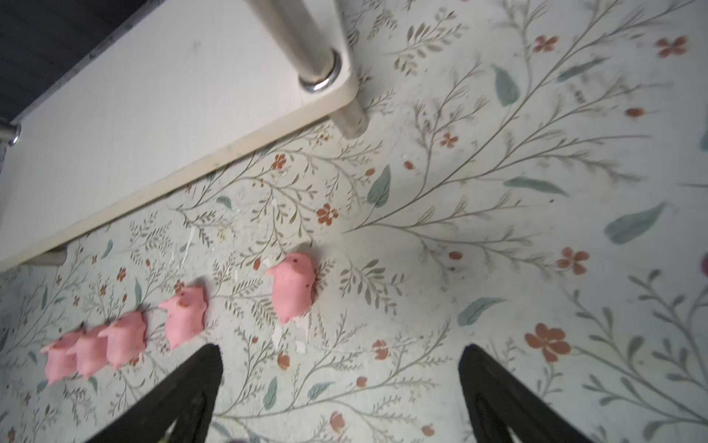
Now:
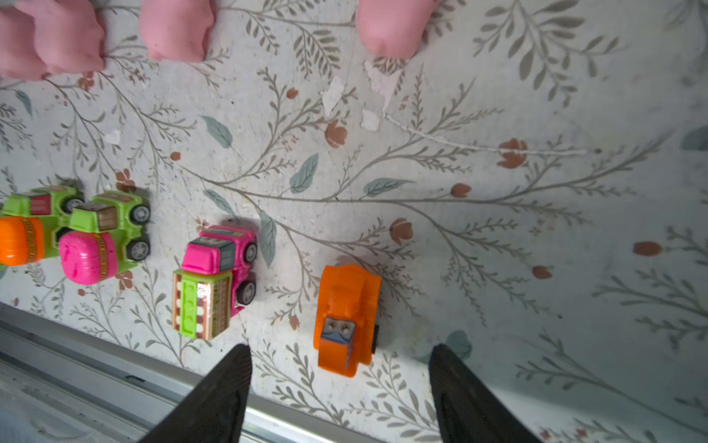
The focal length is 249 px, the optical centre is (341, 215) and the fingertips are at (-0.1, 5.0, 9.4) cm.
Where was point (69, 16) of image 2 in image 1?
[127, 330]
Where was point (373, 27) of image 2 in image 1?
[284, 305]
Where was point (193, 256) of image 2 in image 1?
out of view
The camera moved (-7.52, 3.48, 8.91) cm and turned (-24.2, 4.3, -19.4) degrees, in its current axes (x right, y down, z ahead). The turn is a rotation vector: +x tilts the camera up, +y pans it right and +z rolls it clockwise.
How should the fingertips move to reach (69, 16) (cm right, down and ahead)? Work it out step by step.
Same point in image 1: (127, 330)
Lens distortion: small, but non-square pixels can throw off triangulation
Estimated depth ≈ 14.7 cm
Right of the camera ≈ -16.1 cm
Down from the camera ≈ -11.1 cm
From the fingertips = (right, down, depth) - fingertips = (-16.1, -11.1, 14.7) - (-0.1, 5.0, 9.4) = (-16.0, -16.1, 5.3) cm
Between the fingers? no
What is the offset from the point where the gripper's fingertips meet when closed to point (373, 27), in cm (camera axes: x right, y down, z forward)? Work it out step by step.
Same point in image 1: (284, 305)
Lens distortion: small, but non-square pixels can throw off triangulation
Estimated depth ≈ 9.8 cm
Right of the camera ≈ 1.3 cm
Down from the camera ≈ -7.0 cm
From the fingertips = (right, down, depth) - fingertips = (1.3, -7.0, 9.8) - (-0.1, 5.0, 9.4) = (1.4, -12.0, 0.4) cm
Between the fingers? no
